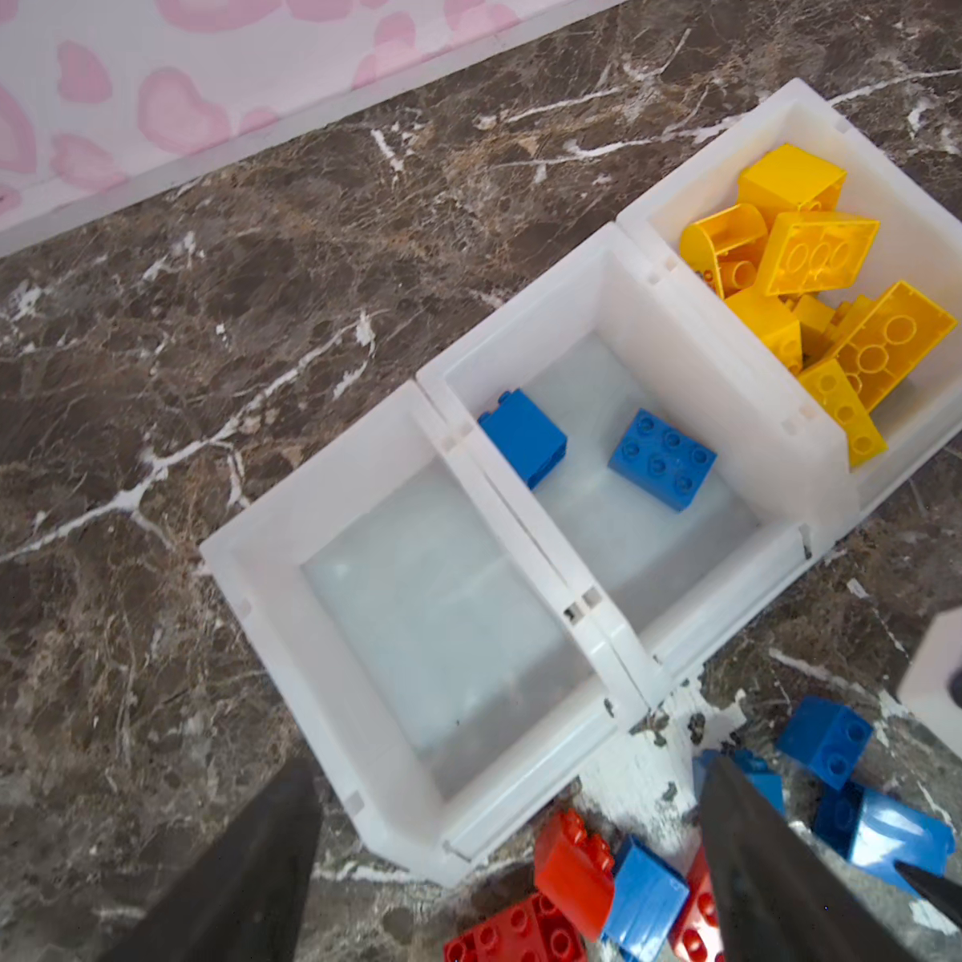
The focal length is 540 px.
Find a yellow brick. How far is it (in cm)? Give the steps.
Position in the image: (825, 382)
Edges: (814, 364), (871, 458)
Size in the image = sqrt((871 - 814)^2 + (458 - 364)^2) = 110 px
Physical size: about 5.0 cm
Distance from the camera = focal length * physical size / size in the image = 540 * 5.0 / 110 = 24.5 cm
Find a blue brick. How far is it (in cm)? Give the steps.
Position in the image: (825, 736)
Edges: (808, 767), (843, 705)
Size in the image = sqrt((843 - 808)^2 + (767 - 705)^2) = 71 px
Physical size: about 3.1 cm
Distance from the camera = focal length * physical size / size in the image = 540 * 3.1 / 71 = 23.6 cm
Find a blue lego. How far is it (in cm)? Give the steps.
Position in the image: (660, 458)
Edges: (623, 436), (700, 485)
Size in the image = sqrt((700 - 623)^2 + (485 - 436)^2) = 91 px
Physical size: about 4.7 cm
Distance from the camera = focal length * physical size / size in the image = 540 * 4.7 / 91 = 27.9 cm
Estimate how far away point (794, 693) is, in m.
0.282
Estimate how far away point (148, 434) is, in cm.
34.1
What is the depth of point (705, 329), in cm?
24.6
